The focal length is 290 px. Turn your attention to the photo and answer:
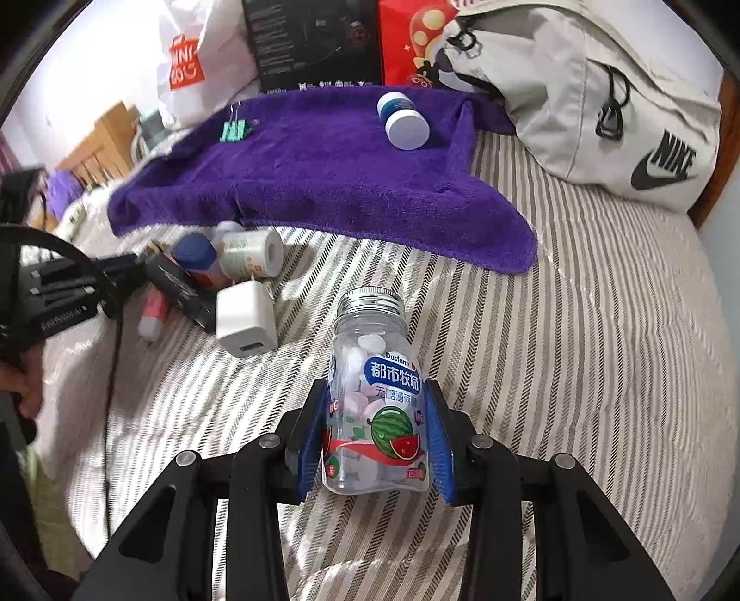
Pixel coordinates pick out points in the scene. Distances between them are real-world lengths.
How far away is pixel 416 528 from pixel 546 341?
0.112m

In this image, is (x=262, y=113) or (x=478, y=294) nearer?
(x=478, y=294)

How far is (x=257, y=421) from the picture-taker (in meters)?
0.122

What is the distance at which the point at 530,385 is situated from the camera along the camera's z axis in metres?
0.121

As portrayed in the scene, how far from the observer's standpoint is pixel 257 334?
0.126 meters

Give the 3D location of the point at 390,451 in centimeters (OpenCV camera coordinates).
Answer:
(0.5, 4.5, 8.6)

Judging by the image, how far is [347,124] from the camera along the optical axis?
25.2 cm

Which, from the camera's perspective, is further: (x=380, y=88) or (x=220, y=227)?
(x=380, y=88)

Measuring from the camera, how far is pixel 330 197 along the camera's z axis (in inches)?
5.79

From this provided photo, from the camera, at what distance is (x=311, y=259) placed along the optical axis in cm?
16.8

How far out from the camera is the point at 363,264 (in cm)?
16.3

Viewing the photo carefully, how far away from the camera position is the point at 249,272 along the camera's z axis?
15.1cm

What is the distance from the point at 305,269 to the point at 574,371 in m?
0.163

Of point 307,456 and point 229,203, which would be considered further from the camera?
point 229,203

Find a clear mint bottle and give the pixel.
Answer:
[373,411]

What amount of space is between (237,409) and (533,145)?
306 mm

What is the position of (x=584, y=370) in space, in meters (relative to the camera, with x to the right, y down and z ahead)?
(0.112, 0.030, 0.121)

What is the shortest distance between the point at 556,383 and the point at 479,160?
0.640ft
